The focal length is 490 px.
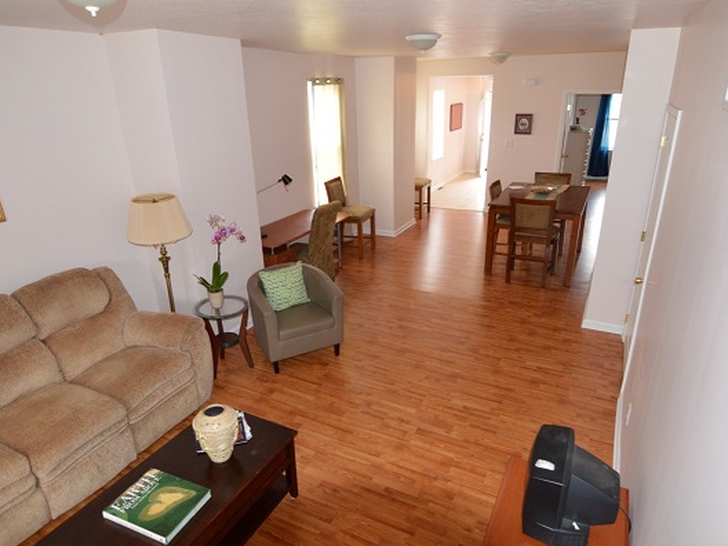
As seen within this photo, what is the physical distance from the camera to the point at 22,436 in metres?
2.59

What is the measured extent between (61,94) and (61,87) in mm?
47

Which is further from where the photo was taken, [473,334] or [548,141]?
[548,141]

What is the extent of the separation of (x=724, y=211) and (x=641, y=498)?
1.16m

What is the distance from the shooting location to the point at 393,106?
6.84 meters

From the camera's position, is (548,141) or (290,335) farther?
(548,141)

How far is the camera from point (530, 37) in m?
4.39

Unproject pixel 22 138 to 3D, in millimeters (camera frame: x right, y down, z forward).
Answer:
(-2282, -898, 3320)

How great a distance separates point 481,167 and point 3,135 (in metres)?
11.1

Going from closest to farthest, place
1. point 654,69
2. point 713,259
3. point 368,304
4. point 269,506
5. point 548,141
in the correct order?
point 713,259 < point 269,506 < point 654,69 < point 368,304 < point 548,141

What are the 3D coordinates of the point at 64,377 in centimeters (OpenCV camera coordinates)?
(-193, 67, 314)

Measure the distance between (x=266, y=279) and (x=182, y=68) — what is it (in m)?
1.72

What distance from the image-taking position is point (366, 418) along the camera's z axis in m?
3.40

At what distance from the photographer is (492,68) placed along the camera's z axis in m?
8.49

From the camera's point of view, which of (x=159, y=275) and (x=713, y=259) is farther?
(x=159, y=275)

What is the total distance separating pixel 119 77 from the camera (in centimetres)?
377

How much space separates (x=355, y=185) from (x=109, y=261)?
4076mm

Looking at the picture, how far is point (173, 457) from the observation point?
2498 millimetres

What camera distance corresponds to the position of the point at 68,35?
3520mm

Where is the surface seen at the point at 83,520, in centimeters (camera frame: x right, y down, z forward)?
(-124, 109, 213)

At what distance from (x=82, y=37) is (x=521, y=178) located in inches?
287

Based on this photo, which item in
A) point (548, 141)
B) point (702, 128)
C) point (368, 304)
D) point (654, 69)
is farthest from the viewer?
point (548, 141)

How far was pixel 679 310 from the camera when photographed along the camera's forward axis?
1.83 m
